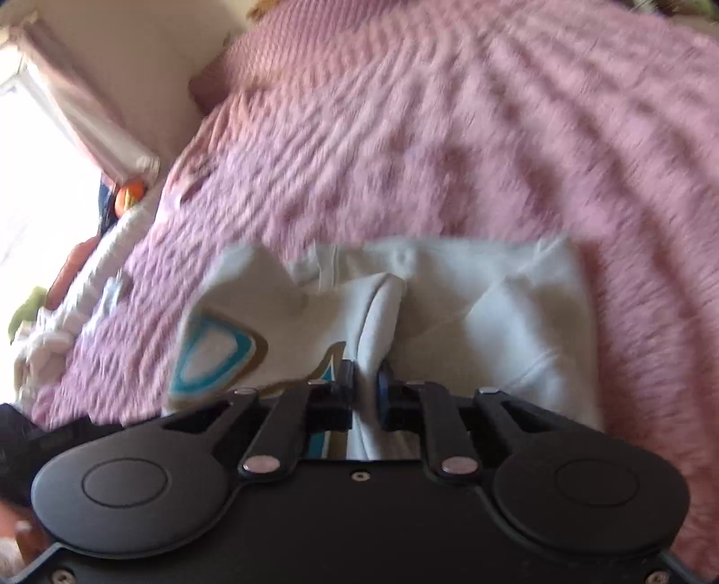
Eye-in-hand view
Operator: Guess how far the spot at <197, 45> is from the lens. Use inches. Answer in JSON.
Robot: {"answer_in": 63.2}
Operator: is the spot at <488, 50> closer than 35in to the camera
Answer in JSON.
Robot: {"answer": true}
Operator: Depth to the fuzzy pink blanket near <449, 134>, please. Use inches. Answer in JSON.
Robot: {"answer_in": 12.5}
